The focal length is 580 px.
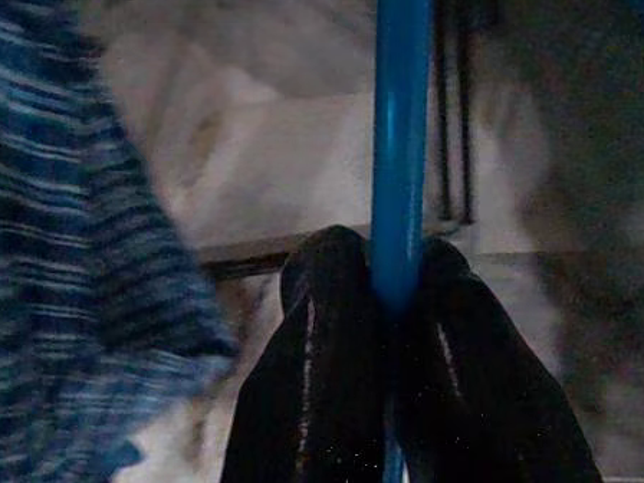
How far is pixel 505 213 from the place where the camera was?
2.573 feet

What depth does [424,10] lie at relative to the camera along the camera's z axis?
0.218ft

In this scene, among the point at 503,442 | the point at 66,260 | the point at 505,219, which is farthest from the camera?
the point at 505,219

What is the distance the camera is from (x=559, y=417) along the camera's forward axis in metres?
0.061

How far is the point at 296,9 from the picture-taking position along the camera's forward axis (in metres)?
0.968

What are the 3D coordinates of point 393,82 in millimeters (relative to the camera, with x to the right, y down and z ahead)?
(9, -19, 69)

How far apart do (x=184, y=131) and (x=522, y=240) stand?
1.792ft

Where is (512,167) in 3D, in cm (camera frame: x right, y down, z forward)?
(26.7, -10.4, 80.5)

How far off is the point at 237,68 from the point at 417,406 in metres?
0.946

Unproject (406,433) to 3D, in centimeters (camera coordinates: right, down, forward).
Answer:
(1.1, 2.4, 7.4)

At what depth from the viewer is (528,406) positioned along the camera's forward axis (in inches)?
2.38

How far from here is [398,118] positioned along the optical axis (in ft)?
0.228

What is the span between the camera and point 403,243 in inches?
2.89

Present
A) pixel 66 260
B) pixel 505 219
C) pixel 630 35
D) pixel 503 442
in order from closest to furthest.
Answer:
pixel 503 442 → pixel 66 260 → pixel 630 35 → pixel 505 219

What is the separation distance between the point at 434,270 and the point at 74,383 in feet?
0.708

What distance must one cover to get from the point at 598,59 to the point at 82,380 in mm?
439

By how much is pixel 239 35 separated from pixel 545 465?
100.4 cm

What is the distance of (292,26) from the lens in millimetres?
958

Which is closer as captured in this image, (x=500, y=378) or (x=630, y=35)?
(x=500, y=378)

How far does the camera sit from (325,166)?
85.6 centimetres

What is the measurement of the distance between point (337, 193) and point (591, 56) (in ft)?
1.390

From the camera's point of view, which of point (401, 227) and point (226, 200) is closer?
point (401, 227)

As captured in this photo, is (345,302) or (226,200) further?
(226,200)
